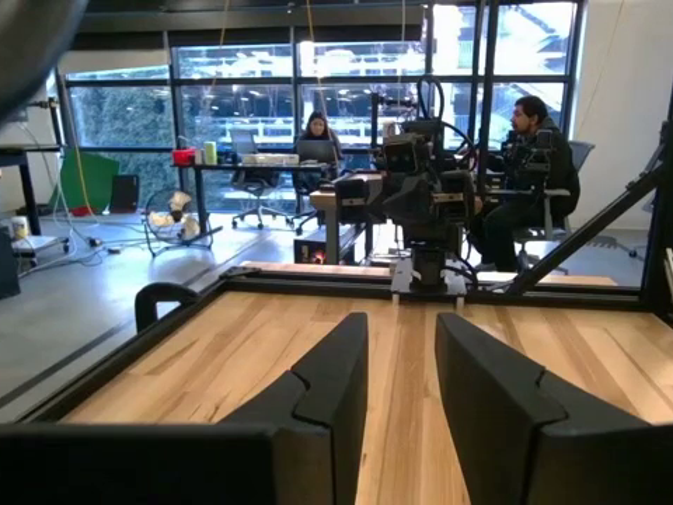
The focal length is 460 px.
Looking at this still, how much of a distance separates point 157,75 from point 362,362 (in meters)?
5.093

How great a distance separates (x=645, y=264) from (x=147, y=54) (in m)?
4.875

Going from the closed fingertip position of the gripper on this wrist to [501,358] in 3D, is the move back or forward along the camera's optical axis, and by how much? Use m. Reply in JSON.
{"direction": "back", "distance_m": 0.031}

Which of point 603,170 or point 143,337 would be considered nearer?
point 143,337

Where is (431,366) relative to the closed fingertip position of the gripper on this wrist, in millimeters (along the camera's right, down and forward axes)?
(102, 122, 450)

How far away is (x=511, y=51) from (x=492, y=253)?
215.5cm

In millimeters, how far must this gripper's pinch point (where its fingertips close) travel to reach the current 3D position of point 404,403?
407

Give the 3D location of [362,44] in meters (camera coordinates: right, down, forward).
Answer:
(0.240, -1.882, 4.104)

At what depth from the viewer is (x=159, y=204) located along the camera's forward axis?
461.0 cm

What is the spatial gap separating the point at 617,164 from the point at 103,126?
487.8cm

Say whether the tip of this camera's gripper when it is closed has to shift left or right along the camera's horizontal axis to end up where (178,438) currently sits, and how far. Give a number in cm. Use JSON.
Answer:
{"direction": "left", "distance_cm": 2.9}

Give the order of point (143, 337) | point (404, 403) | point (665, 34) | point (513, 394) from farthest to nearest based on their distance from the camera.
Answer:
point (665, 34) → point (143, 337) → point (404, 403) → point (513, 394)

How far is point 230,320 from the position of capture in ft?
2.343

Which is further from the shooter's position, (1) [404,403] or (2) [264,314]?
(2) [264,314]

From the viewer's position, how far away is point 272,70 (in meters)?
4.312

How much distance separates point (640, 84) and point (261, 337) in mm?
4176

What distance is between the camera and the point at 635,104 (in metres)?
3.585

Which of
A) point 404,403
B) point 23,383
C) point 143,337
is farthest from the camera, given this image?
point 23,383

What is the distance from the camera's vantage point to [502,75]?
3.831 meters

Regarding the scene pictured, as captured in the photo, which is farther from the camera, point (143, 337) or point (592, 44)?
point (592, 44)

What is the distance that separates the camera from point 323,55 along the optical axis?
4194 mm

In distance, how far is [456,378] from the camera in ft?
0.285

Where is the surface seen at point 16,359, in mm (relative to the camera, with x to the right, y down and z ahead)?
(-1632, 549, 2393)

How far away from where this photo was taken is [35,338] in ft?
8.600

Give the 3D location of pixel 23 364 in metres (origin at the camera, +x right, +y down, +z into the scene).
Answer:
(-1.565, 0.559, 2.343)

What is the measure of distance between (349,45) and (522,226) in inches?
101.05

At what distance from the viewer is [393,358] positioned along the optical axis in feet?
1.919
